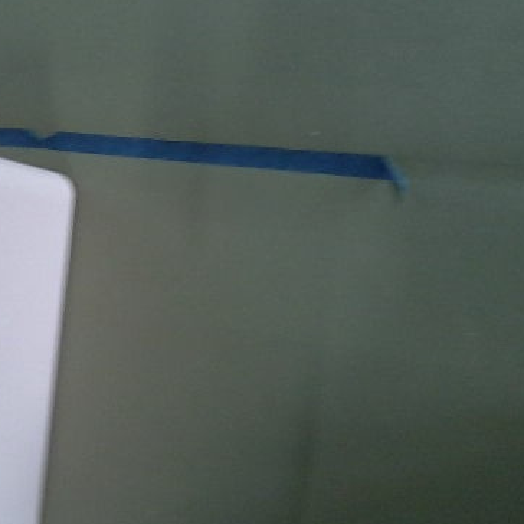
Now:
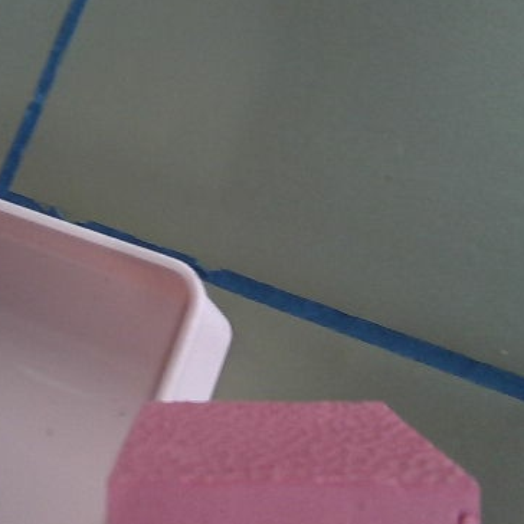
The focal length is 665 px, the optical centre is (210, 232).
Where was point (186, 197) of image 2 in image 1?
[9, 74]
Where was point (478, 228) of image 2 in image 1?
[269, 19]
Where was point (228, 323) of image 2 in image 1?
[63, 180]
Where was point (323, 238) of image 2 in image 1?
[134, 74]
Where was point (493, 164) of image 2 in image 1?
out of view
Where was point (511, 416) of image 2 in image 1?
[332, 193]
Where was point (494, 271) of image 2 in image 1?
[291, 57]
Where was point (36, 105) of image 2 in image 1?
out of view
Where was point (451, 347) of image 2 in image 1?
[266, 144]
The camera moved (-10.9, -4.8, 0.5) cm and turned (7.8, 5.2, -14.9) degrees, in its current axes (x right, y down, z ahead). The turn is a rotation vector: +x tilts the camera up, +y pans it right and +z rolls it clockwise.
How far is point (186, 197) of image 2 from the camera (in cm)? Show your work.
In image 1: (9, 74)
Lens distortion: small
Without the rotation = (9, 74) rotated by (-7.8, -5.2, 14.9) degrees = (-15, 109)
Parallax in x = -15 − 186 = -201 px
Pixels from centre = -15 − 210 = -225 px
Depth = (focal length × move right − pixels from centre × move ahead) ÷ parallax = (665 × (-10.9) − (-225) × 0.5) ÷ (-201) = (-7248.5 − (-112.5)) ÷ (-201) = -7136 ÷ (-201) = 35.5 cm
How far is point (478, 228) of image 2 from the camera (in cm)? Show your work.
In image 1: (269, 19)
Lens distortion: small
Without the rotation = (269, 19) rotated by (-7.8, -5.2, 14.9) degrees = (247, 129)
Parallax in x = 247 − 478 = -231 px
Pixels from centre = 247 − 210 = 37 px
Depth = (focal length × move right − pixels from centre × move ahead) ÷ parallax = (665 × (-10.9) − 37 × 0.5) ÷ (-231) = (-7248.5 − 18.5) ÷ (-231) = -7267 ÷ (-231) = 31.5 cm
